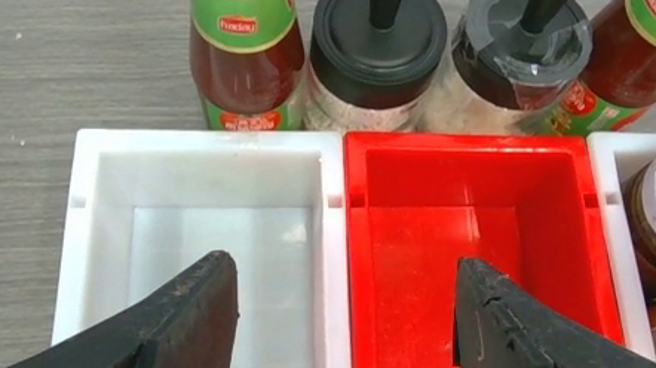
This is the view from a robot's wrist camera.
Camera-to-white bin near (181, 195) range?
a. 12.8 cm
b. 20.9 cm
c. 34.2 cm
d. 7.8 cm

c.

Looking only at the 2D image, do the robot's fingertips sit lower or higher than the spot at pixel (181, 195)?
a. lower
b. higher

a.

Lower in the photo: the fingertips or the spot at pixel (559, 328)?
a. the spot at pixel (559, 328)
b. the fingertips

a.

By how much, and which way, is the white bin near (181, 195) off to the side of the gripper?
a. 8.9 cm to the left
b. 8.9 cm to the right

a.

